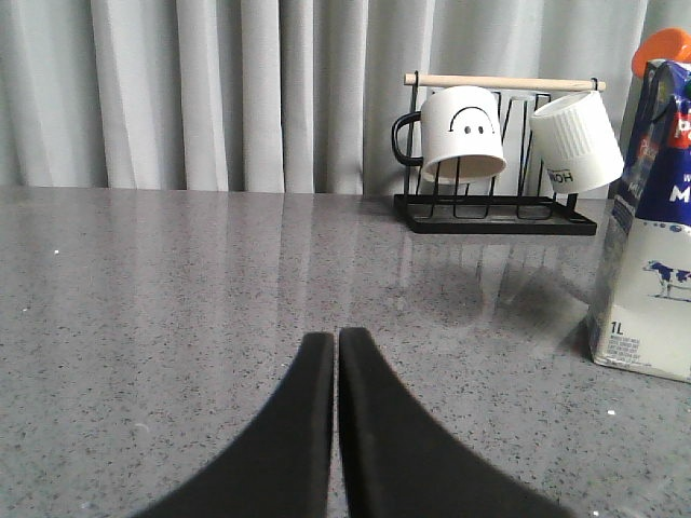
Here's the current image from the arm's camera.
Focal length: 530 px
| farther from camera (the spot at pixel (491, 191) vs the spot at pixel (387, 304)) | the spot at pixel (491, 191) |
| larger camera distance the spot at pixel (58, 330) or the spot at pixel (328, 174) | the spot at pixel (328, 174) |
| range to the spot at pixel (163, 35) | 713 millimeters |
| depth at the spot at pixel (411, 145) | 664 millimeters |
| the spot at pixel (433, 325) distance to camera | 417 millimeters |
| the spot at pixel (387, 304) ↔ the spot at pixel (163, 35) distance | 505 millimeters |
